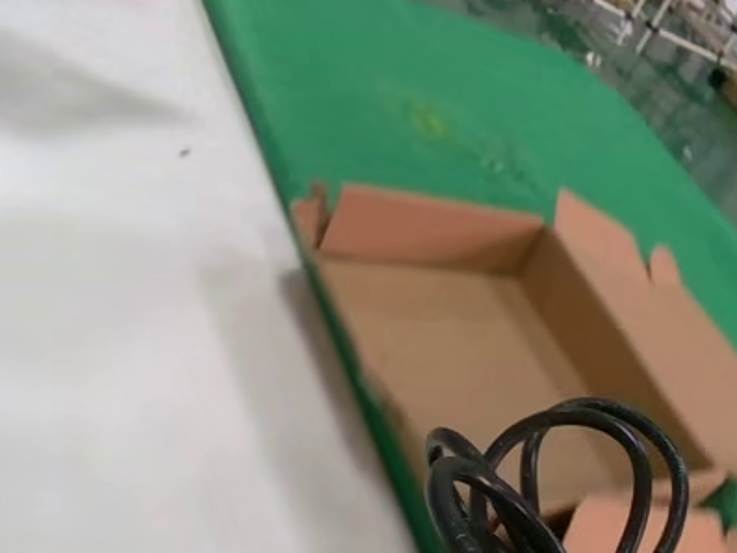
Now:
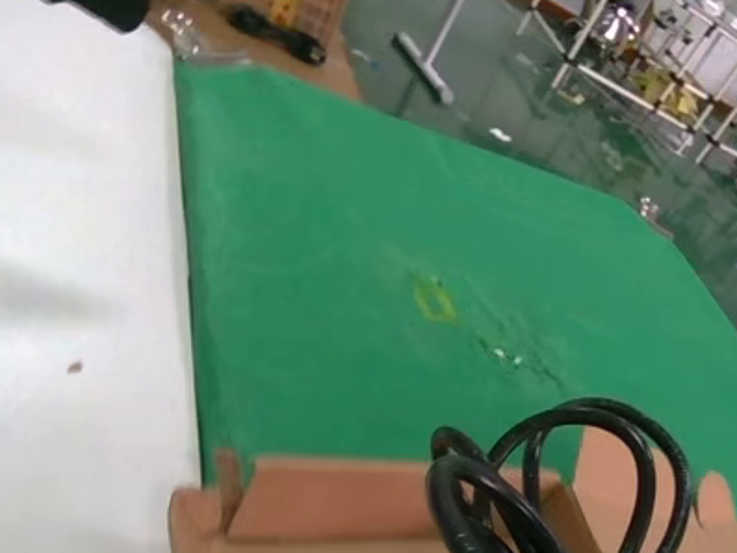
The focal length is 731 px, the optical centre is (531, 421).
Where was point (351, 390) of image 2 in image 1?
[379, 177]
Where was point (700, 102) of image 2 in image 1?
out of view
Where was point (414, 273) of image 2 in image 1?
[408, 102]
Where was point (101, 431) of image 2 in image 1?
[214, 192]
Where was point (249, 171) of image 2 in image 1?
[264, 22]
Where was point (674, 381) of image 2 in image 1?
[626, 191]
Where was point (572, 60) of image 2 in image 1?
out of view
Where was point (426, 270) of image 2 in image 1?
[416, 100]
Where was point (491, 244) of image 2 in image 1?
[464, 84]
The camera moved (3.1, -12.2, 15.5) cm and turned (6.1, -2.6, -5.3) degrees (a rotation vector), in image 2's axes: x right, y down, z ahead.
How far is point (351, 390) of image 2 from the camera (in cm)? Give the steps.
Match in image 1: (379, 177)
Lens distortion: small
Corrected for the turn = (379, 177) rotated by (-6.1, 2.6, 5.3) degrees = (436, 251)
Shift in y = 251 - 390 = -139 px
Pixels from centre = 251 - 421 = -170 px
Depth = (focal length * move down - pixels from centre * move ahead) / shift = (731 * (-12.2) - (-170) * 15.5) / (-139) = (-8918.2 - (-2635)) / (-139) = -6283.2 / (-139) = 45.2 cm
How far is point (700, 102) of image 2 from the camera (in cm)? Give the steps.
Match in image 1: out of view, so can't triangulate
Estimated depth ≈ 456.9 cm
